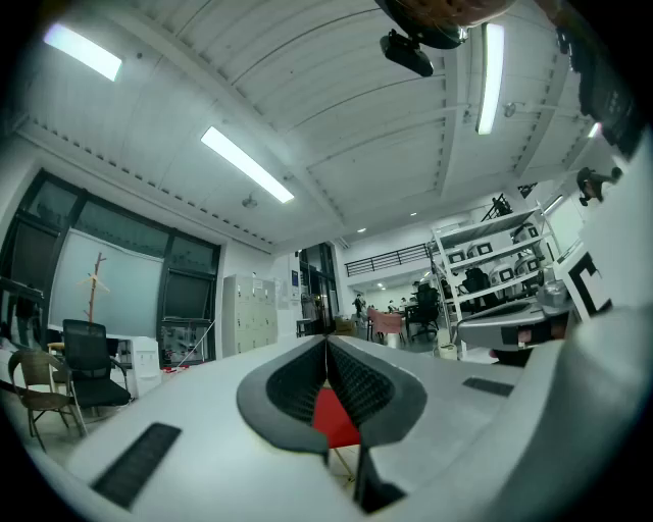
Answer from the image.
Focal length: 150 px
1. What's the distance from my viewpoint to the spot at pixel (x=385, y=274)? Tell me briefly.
The distance from the camera to the spot at pixel (x=385, y=274) is 585 cm.
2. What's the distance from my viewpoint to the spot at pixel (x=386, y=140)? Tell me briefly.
The distance from the camera to the spot at pixel (x=386, y=140) is 158 cm.
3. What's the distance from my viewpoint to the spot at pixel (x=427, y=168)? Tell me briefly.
The distance from the camera to the spot at pixel (x=427, y=168) is 200 cm.
